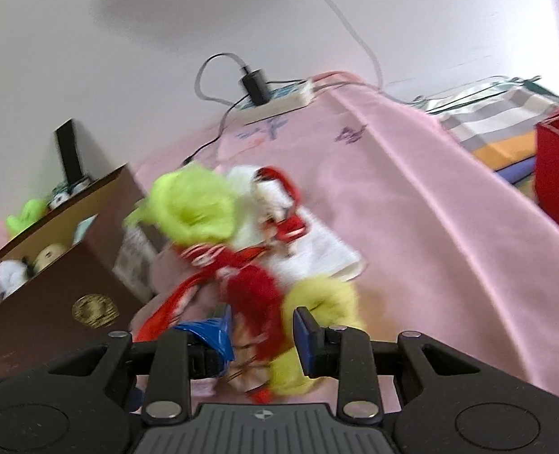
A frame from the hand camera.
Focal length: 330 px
**Question:** For the yellow-green plush near (324,301) and the open brown box near (54,301), which is farther from the camera?
**Answer:** The open brown box.

**Question:** How far does the camera sit from pixel (352,94), in inches? Roughly is fine.
**Answer:** 23 in.

**Question:** Estimate depth: pixel (29,182). I need it in inches. Roughly is fine.
**Answer:** 29 in.

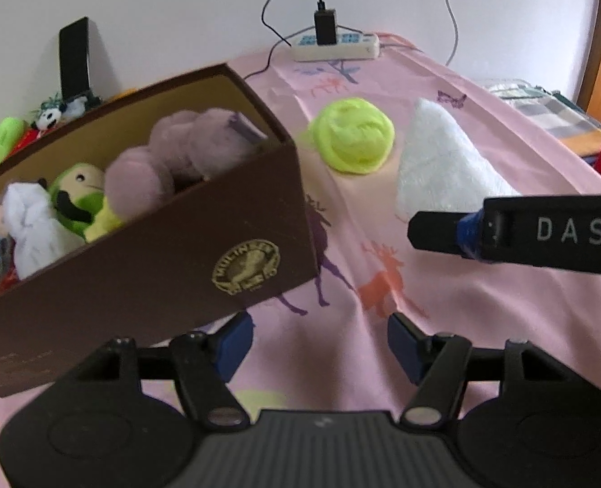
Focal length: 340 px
**Question:** For pixel (95,216) and the mauve plush near (181,154), which is farther from the camera?
**Answer:** Pixel (95,216).

**Question:** How far does the camera sit from the brown cardboard box near (149,262), in inches? Roughly is fine.
**Answer:** 6 in.

**Question:** Estimate depth: pixel (274,20). I need it in inches. Roughly is fine.
**Answer:** 22 in.

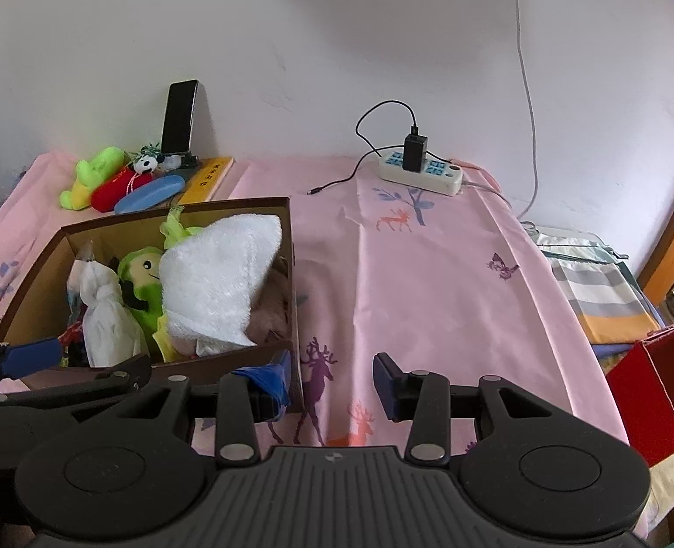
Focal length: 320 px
**Question:** For the green plush near (144,277) and the power strip near (421,177), which is farther from the camera?
**Answer:** The power strip.

**Question:** How far does the camera sit from the white towel near (218,273), in inches? Roughly is fine.
**Answer:** 8 in.

**Question:** Estimate depth: pixel (406,184). I need it in inches. Roughly is fine.
**Answer:** 23 in.

